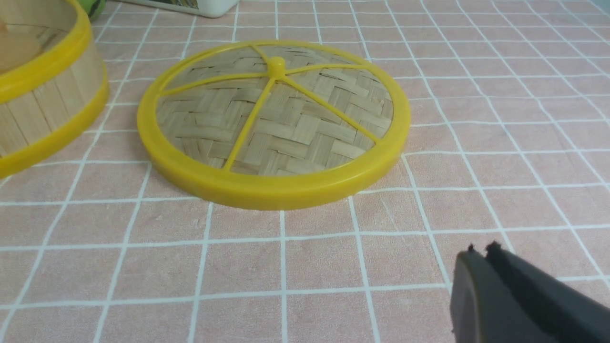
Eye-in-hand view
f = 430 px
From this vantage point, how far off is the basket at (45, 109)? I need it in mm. It's about 313 mm away.
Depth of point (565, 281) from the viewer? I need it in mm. Approximately 256 mm.
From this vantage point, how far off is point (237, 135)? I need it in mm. Maybe 312 mm.
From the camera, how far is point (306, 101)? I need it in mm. Estimated at 335 mm.
